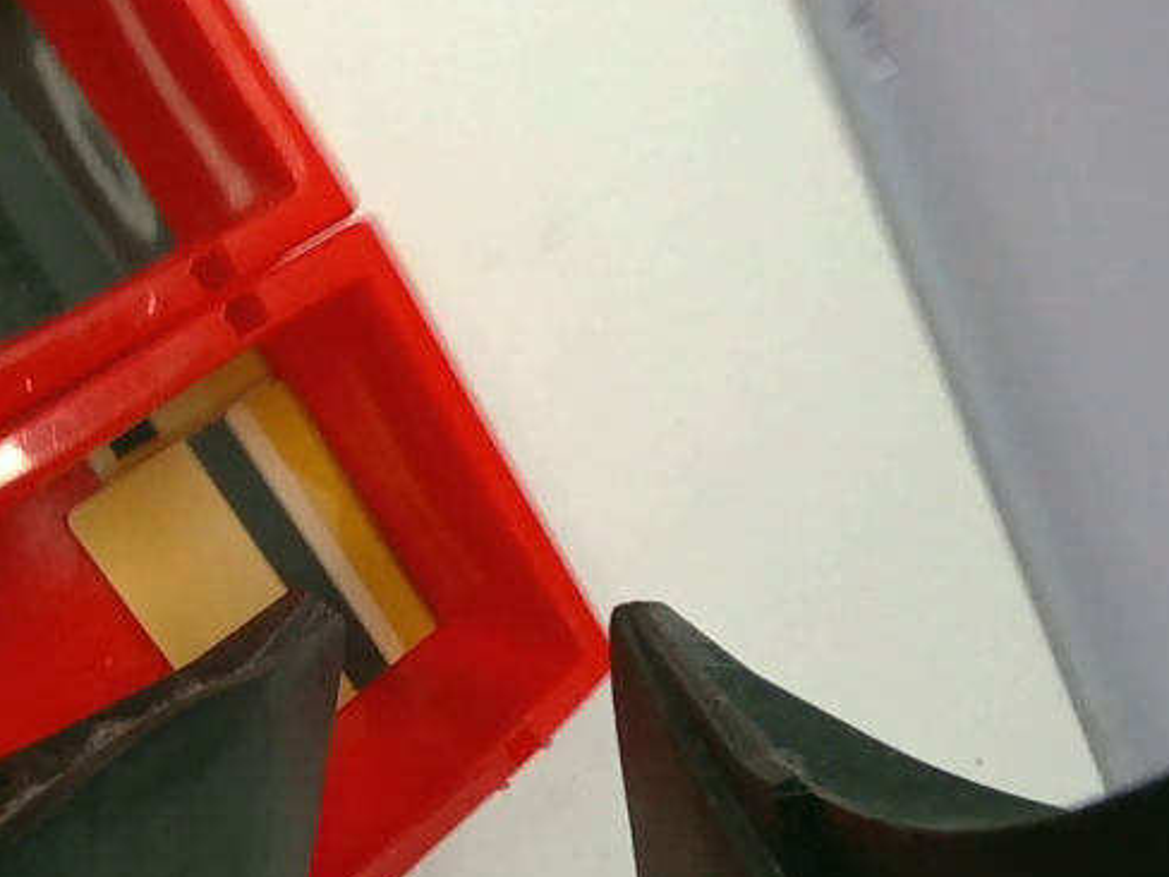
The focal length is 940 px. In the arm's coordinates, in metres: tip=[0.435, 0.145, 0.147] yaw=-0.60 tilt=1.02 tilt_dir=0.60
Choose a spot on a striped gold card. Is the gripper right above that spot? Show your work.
Striped gold card: at (212, 521)
Where the gripper would land: (250, 589)
Offset right in the image ≈ -0.011 m
Offset up in the image ≈ 0.018 m
Image right, in the arm's axes = (cos(yaw), sin(yaw)) = (cos(-0.60), sin(-0.60)) = (0.825, -0.565)
Image up, in the arm's axes = (-sin(yaw), cos(yaw)) = (0.565, 0.825)
Move = offset right × image right + offset up × image up = -0.011 × (0.825, -0.565) + 0.018 × (0.565, 0.825) = (0.001, 0.021) m
Goal = tip + move = (0.435, 0.145) + (0.001, 0.021) = (0.436, 0.166) m
Length of the move = √(0.001² + 0.021²) = 0.021 m
Lined up (within 0.02 m)? 0.021 ≥ 0.02, so no
